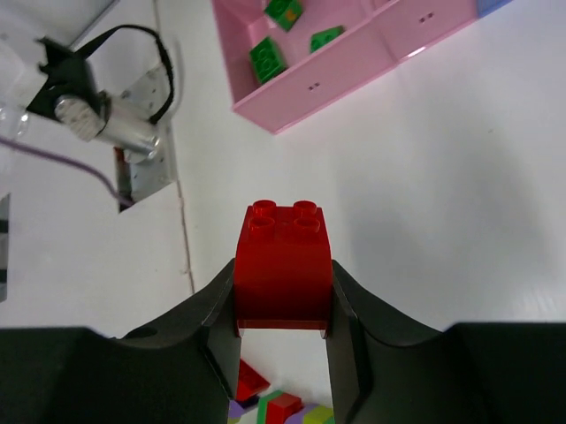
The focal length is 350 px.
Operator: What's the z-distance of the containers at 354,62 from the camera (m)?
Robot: 0.317
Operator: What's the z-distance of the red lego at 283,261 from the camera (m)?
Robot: 0.113
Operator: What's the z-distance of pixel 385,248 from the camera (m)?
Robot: 0.314
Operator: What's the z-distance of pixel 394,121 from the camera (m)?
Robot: 0.327
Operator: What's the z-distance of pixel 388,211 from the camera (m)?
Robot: 0.317
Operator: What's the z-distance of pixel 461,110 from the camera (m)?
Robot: 0.298
